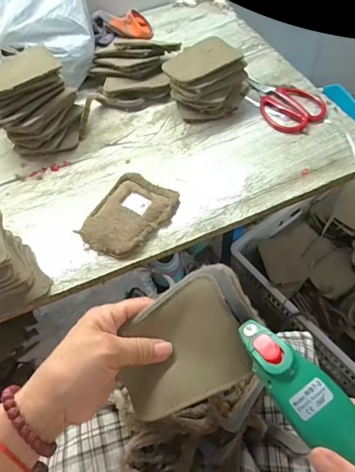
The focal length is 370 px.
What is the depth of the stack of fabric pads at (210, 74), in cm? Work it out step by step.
Edge pixels: (171, 96), (244, 60)
Real size ~ 13.5 cm
Apparent size = sqrt((244 - 171)**2 + (96 - 60)**2) = 81 px
Distance = focal length * real size / apparent size = 370 * 13.5 / 81 = 61.7 cm
